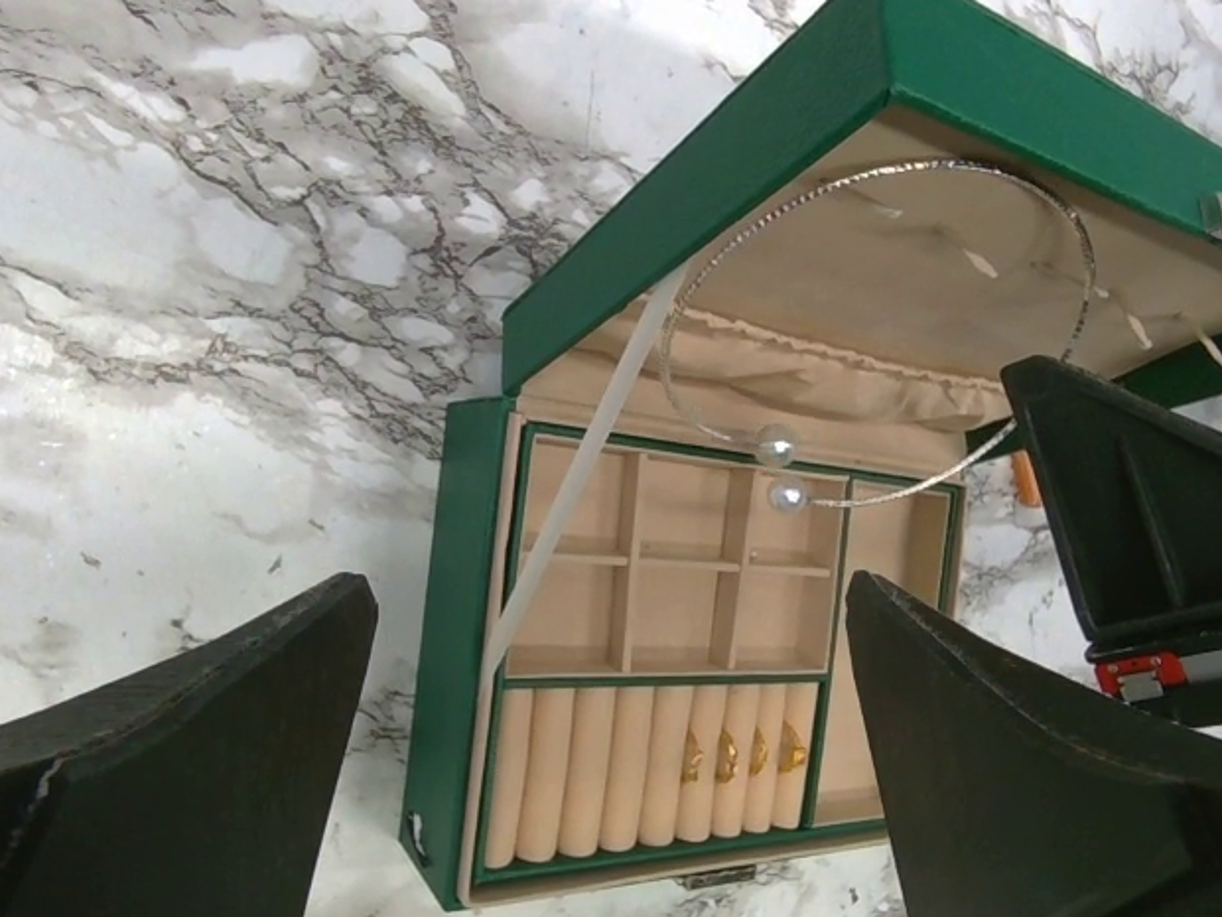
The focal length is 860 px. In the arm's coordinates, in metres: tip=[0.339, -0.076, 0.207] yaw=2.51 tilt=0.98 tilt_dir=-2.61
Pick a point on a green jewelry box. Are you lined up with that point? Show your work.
Green jewelry box: pixel (655, 754)
Where the gripper would land, going straight down: (357, 533)
Offset right in the picture ≈ 0.096 m
Offset up in the picture ≈ -0.084 m
Picture right, in the arm's axes = (cos(yaw), sin(yaw)) = (cos(2.51), sin(2.51)) = (-0.807, 0.590)
Picture up, in the arm's axes = (-sin(yaw), cos(yaw)) = (-0.590, -0.807)
Move = offset right × picture right + offset up × picture up = 0.096 × (-0.807, 0.590) + (-0.084) × (-0.590, -0.807) = (-0.028, 0.124) m
Goal = tip + move = (0.339, -0.076) + (-0.028, 0.124) = (0.311, 0.048) m
Length of the move = √((-0.028)² + 0.124²) = 0.127 m
Lined up (within 0.02 m)? 0.127 ≥ 0.02, so no
